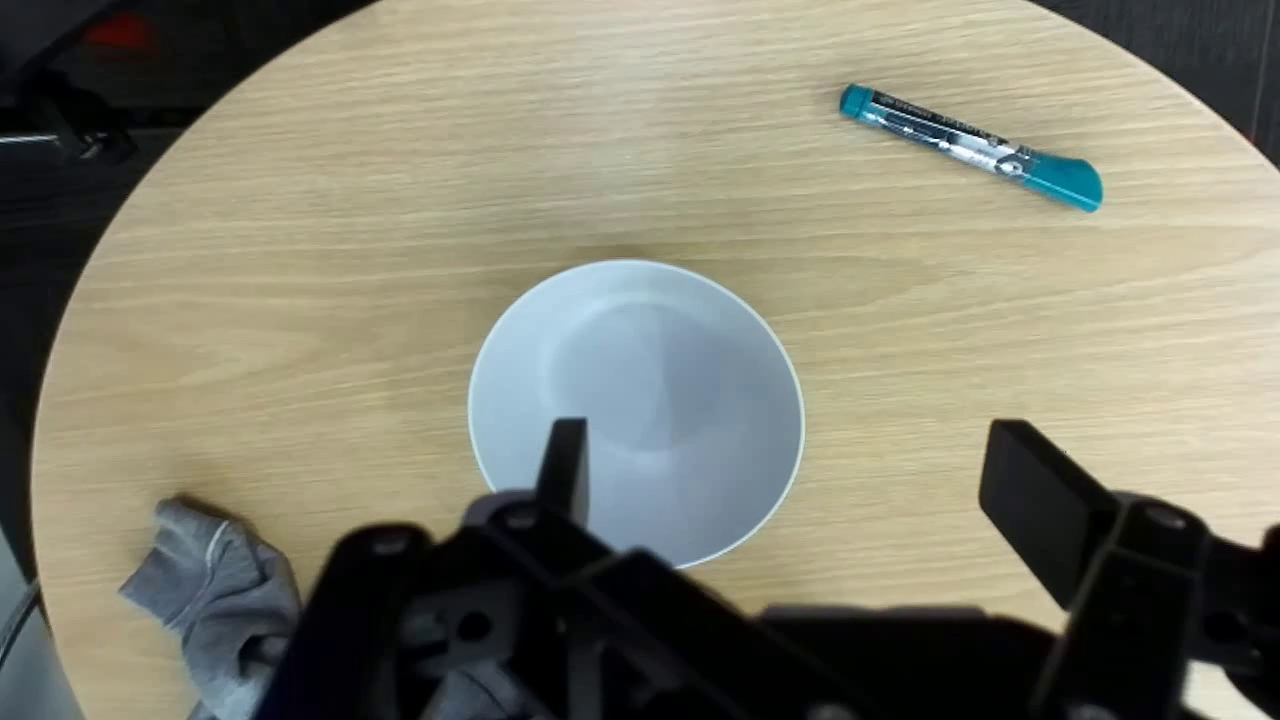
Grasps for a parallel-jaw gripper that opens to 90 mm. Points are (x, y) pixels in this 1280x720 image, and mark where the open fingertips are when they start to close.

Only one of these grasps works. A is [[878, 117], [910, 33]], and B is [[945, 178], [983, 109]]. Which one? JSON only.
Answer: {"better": "B", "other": "finger_hits_object"}

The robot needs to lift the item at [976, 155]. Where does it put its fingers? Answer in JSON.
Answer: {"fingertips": [[950, 181], [986, 108]]}

